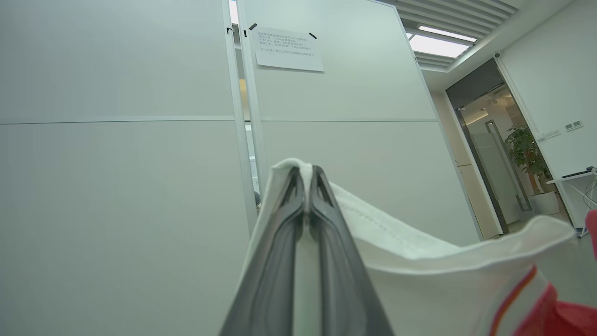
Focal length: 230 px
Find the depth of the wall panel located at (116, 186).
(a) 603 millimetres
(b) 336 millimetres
a
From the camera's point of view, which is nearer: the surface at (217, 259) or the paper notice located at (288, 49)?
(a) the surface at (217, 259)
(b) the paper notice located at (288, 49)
a
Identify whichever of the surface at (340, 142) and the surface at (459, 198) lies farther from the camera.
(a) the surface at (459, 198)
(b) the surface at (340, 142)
a
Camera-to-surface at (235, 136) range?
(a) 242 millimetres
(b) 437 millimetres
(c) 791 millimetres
c
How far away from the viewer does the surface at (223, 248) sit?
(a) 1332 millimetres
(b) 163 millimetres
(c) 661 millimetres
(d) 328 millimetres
c
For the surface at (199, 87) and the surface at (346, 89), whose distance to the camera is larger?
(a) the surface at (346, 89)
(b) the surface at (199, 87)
a
